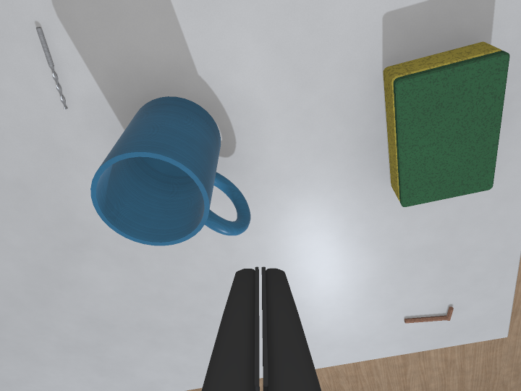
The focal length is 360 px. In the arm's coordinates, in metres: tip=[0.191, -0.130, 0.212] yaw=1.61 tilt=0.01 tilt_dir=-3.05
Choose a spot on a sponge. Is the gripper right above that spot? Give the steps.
Sponge: pixel (445, 122)
Spot straight below the gripper: (259, 114)
Error right in the picture ≈ 0.122 m
Error up in the picture ≈ 0.006 m (measured parallel to the ground, though from here the point appears below the landing spot)
Picture right, in the arm's axes = (cos(yaw), sin(yaw)) = (cos(1.61), sin(1.61)) = (-0.039, 0.999)
Picture up, in the arm's axes = (-sin(yaw), cos(yaw)) = (-0.999, -0.039)
Move = error right × picture right + error up × picture up = 0.122 × (-0.039, 0.999) + 0.006 × (-0.999, -0.039) = (-0.011, 0.122) m
Target = tip + move = (0.191, -0.130) + (-0.011, 0.122) = (0.180, -0.008) m
Distance to move = √((-0.011)² + 0.122²) = 0.122 m
Lined up (within 0.02 m)? 0.122 ≥ 0.02, so no
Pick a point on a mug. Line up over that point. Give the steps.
Mug: pixel (161, 187)
Spot straight below the gripper: (259, 114)
Error right in the picture ≈ -0.075 m
Error up in the picture ≈ -0.048 m
Picture right, in the arm's axes = (cos(yaw), sin(yaw)) = (cos(1.61), sin(1.61)) = (-0.039, 0.999)
Picture up, in the arm's axes = (-sin(yaw), cos(yaw)) = (-0.999, -0.039)
Move = error right × picture right + error up × picture up = -0.075 × (-0.039, 0.999) + (-0.048) × (-0.999, -0.039) = (0.051, -0.073) m
Target = tip + move = (0.191, -0.130) + (0.051, -0.073) = (0.242, -0.203) m
Distance to move = √(0.051² + (-0.073)²) = 0.089 m
Lined up before moving (within 0.02 m)? 0.089 ≥ 0.02, so no
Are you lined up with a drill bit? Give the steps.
Drill bit: pixel (51, 64)
Spot straight below the gripper: (259, 114)
Error right in the picture ≈ -0.139 m
Error up in the picture ≈ 0.038 m
Picture right, in the arm's axes = (cos(yaw), sin(yaw)) = (cos(1.61), sin(1.61)) = (-0.039, 0.999)
Picture up, in the arm's axes = (-sin(yaw), cos(yaw)) = (-0.999, -0.039)
Move = error right × picture right + error up × picture up = -0.139 × (-0.039, 0.999) + 0.038 × (-0.999, -0.039) = (-0.033, -0.140) m
Target = tip + move = (0.191, -0.130) + (-0.033, -0.140) = (0.158, -0.270) m
Distance to move = √((-0.033)² + (-0.140)²) = 0.144 m
Lined up (within 0.02 m)? 0.144 ≥ 0.02, so no
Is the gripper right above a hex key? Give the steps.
Hex key: pixel (431, 318)
Spot straight below the gripper: (259, 114)
Error right in the picture ≈ 0.192 m
Error up in the picture ≈ -0.242 m
Picture right, in the arm's axes = (cos(yaw), sin(yaw)) = (cos(1.61), sin(1.61)) = (-0.039, 0.999)
Picture up, in the arm's axes = (-sin(yaw), cos(yaw)) = (-0.999, -0.039)
Move = error right × picture right + error up × picture up = 0.192 × (-0.039, 0.999) + (-0.242) × (-0.999, -0.039) = (0.234, 0.201) m
Target = tip + move = (0.191, -0.130) + (0.234, 0.201) = (0.425, 0.071) m
Distance to move = √(0.234² + 0.201²) = 0.308 m
Lined up (within 0.02 m)? 0.308 ≥ 0.02, so no
